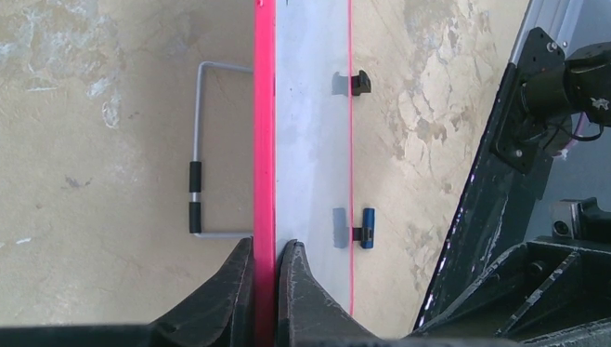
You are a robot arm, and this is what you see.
Which of pixel (115,281) and pixel (272,64) is at the front, depth-wise?
(1) pixel (115,281) (2) pixel (272,64)
2
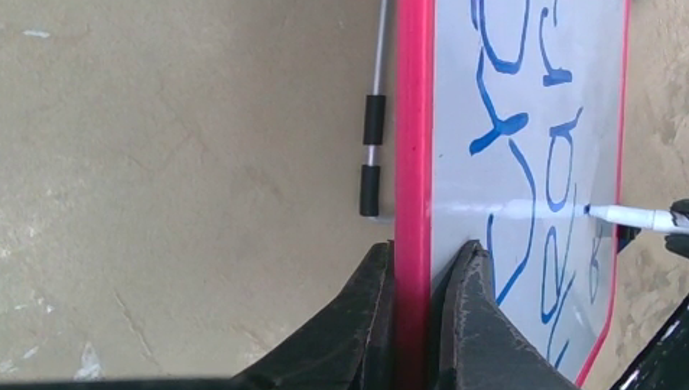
Which of pixel (500,113) and pixel (100,337) is at the front, depth-wise?
(1) pixel (100,337) (2) pixel (500,113)
2
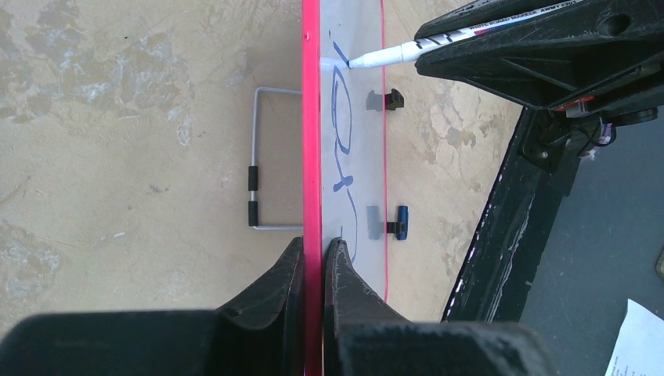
Which of pixel (167,99) and pixel (304,348) is at the front, depth-wise?
(1) pixel (304,348) (2) pixel (167,99)
1
